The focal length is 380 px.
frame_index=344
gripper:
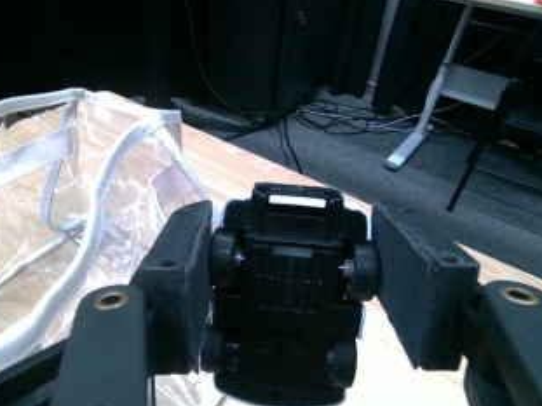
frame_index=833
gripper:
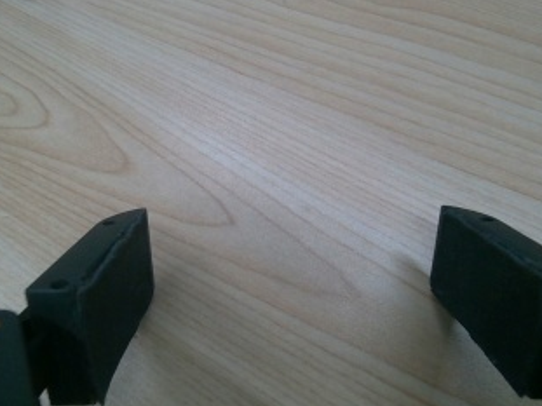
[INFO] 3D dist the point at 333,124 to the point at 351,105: 11 millimeters
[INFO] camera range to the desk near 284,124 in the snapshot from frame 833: 132 millimeters
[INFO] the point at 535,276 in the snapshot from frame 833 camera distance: 61 millimeters
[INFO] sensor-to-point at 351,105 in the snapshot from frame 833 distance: 137 millimeters
